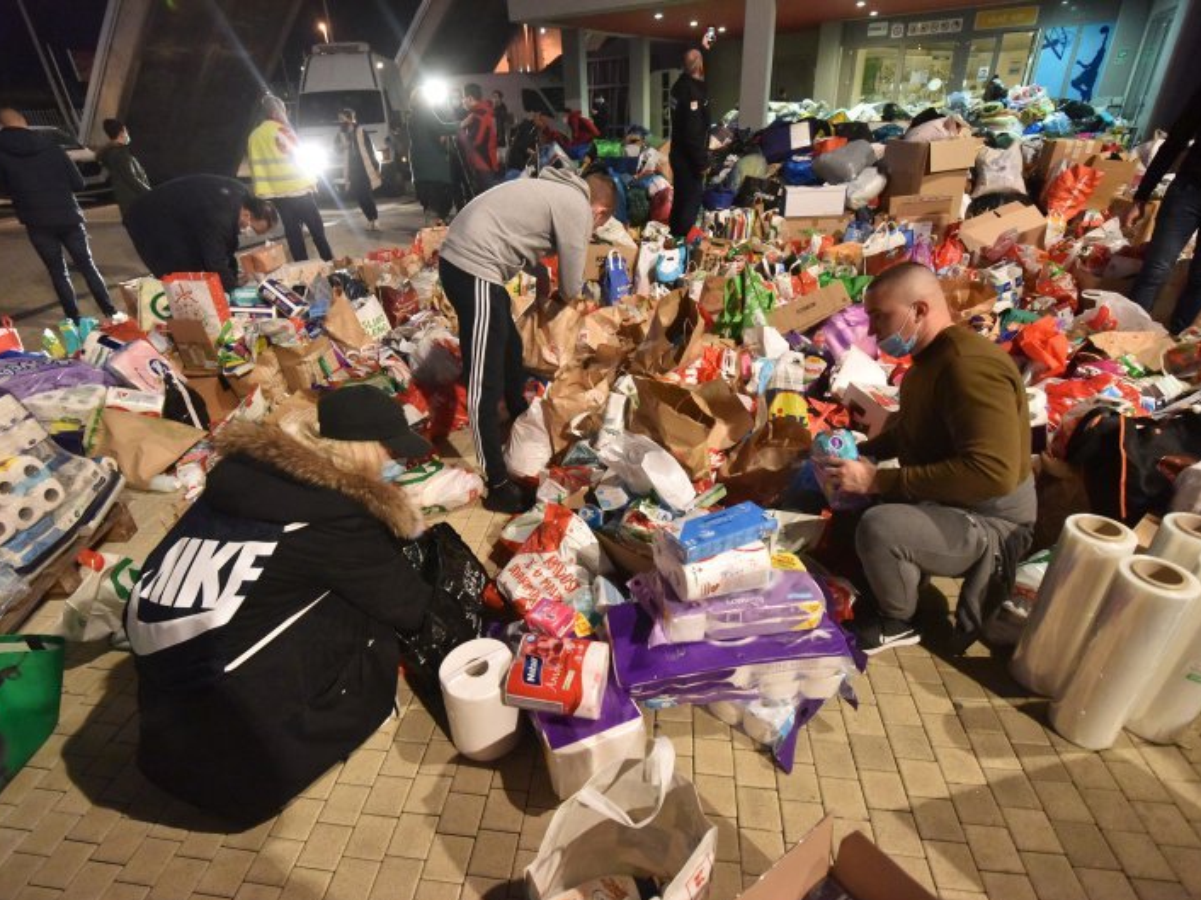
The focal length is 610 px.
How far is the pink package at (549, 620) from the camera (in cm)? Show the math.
Opposite edges: (523, 617), (575, 617)
True span ≈ 20.2 cm
Span in the image = 575 − 523 = 52 px
Distance = focal length × true span / span in the image = 610 × 20.2 / 52 = 237.0 cm
